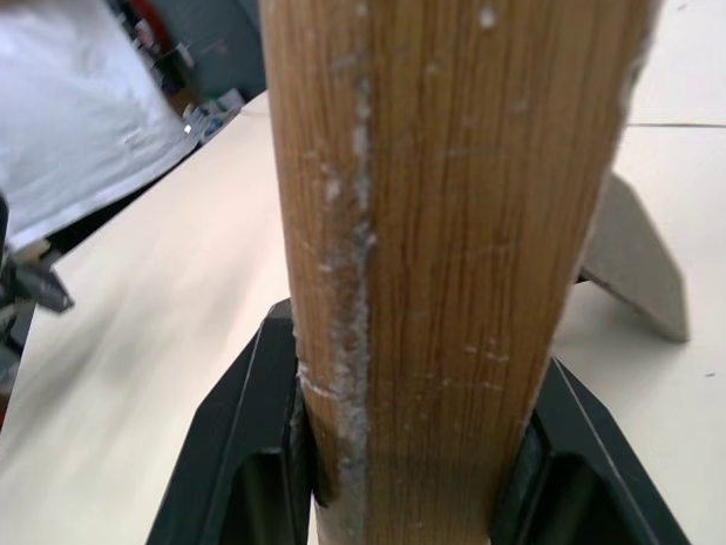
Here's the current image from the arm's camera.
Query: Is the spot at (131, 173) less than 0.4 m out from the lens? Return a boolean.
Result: false
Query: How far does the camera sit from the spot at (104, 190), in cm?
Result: Roughly 82.1 cm.
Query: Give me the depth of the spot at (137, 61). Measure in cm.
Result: Somewhere near 82.6 cm.
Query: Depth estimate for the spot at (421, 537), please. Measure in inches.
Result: It's roughly 2.6 in from the lens.
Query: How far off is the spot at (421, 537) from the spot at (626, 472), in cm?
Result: 3.0 cm
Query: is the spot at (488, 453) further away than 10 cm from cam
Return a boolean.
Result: false
